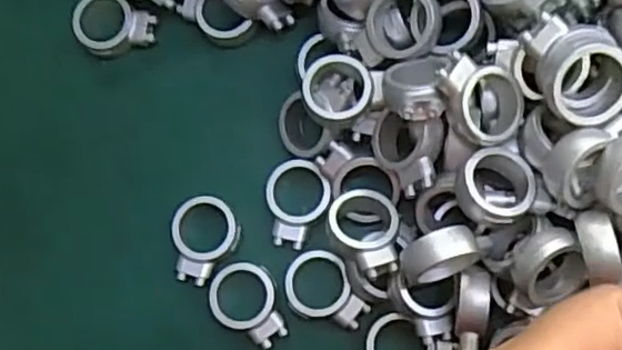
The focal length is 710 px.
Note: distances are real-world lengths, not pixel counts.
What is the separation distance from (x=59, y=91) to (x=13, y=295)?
0.288ft

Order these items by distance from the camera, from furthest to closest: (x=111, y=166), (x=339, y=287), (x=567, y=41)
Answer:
(x=111, y=166), (x=339, y=287), (x=567, y=41)

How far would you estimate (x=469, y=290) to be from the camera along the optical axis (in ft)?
0.802

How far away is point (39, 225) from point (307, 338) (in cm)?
12.4

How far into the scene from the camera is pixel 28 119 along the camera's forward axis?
308 millimetres

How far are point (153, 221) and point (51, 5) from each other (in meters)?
0.106

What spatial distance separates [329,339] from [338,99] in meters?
0.091

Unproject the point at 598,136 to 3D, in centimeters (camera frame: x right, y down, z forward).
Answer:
(9.1, -1.2, 22.5)

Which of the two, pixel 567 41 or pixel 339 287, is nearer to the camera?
pixel 567 41

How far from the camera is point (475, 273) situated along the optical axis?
24.7cm

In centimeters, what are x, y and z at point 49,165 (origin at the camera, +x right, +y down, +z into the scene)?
(-11.0, -0.3, 30.4)

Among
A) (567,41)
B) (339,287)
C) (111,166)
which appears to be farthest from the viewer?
(111,166)

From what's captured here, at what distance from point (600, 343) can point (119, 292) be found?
183 mm

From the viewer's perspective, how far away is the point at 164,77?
304 mm

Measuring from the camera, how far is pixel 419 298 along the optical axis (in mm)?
252

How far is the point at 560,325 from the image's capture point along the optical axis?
0.184 metres

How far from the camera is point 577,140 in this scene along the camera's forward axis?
0.226m

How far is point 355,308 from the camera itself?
26.4 cm

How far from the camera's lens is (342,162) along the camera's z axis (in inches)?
10.49

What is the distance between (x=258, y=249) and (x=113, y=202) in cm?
6.4

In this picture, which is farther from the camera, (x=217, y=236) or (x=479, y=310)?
(x=217, y=236)

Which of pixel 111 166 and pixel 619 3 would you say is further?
pixel 111 166

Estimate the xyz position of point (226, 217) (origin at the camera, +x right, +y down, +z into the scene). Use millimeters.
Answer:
(-33, 17, 277)
